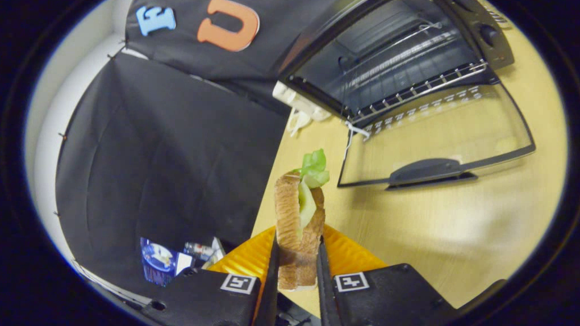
1. Which one is closer to the lens, the pale wooden table near column 441, row 230 or pixel column 288, row 29, in this image?
1) pixel column 288, row 29 2) the pale wooden table near column 441, row 230
2
2. Please report the distance between the lens and pixel column 432, row 99.
1) 211 millimeters 2) 70 millimeters 3) 122 millimeters
1
3. Who's farther from the camera here, pixel column 416, row 166 or pixel column 378, row 140?
1) pixel column 378, row 140 2) pixel column 416, row 166
1
4. From the camera's point of view, which is nearer: pixel column 213, row 102 or pixel column 361, row 200?
1) pixel column 361, row 200 2) pixel column 213, row 102
1
5. Along the viewing direction, how far away is pixel column 357, row 174?
1) 323 millimeters 2) 220 millimeters
1
6. In the actual world, pixel column 378, row 140 is how far from the pale wooden table near column 441, row 230?
1) 713 millimeters 2) 389 millimeters 3) 212 millimeters
3
